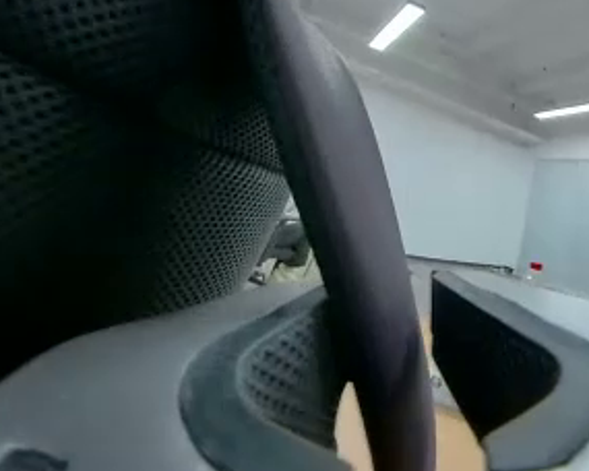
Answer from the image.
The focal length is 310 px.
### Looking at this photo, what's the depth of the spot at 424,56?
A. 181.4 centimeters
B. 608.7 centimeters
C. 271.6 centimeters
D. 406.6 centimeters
D

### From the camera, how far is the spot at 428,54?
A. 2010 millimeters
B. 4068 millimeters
B

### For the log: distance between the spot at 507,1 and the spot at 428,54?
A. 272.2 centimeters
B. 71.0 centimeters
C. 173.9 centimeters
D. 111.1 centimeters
C

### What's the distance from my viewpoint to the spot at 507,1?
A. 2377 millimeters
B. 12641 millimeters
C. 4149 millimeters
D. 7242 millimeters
A

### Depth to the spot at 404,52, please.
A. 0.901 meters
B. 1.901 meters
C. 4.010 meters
C

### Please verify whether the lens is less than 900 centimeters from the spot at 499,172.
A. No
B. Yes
B

